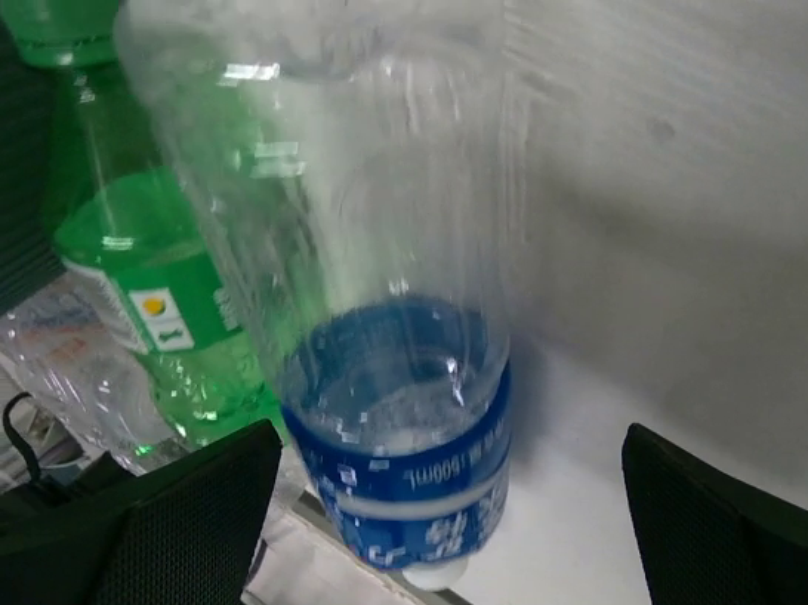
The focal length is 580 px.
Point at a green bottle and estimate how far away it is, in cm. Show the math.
Position in the image: (120, 218)
Edge pixels: (71, 271), (192, 214)
Size in pixels = √((192 - 71)² + (271 - 214)²) = 134 px
Real size ≈ 3.6 cm
Distance = focal length · real size / size in pixels = 580 · 3.6 / 134 = 15.6 cm
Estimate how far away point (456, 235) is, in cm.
15.9
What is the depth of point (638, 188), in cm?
12.3
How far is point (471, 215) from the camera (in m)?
0.15
